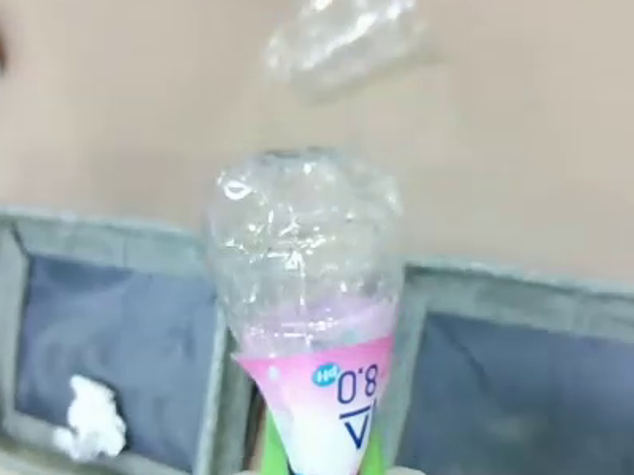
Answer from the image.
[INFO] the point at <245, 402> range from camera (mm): 397
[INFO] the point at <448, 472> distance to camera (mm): 378
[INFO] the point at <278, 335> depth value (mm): 108
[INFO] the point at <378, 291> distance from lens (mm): 110
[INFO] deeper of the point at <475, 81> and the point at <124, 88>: point at <124, 88>
